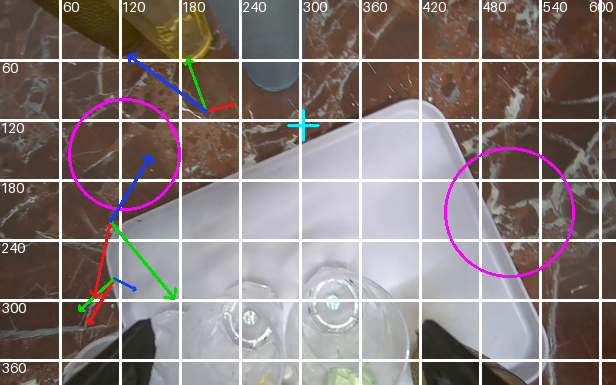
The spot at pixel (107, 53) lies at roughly 11.9 inches from the camera.
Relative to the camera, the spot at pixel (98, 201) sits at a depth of 11.3 inches.
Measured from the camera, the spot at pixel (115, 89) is 11.8 inches away.
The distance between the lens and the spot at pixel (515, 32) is 11.8 inches.
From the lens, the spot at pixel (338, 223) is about 11.0 inches away.
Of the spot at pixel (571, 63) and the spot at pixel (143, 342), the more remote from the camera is the spot at pixel (571, 63).
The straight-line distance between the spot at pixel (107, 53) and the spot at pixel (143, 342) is 14.2 inches.
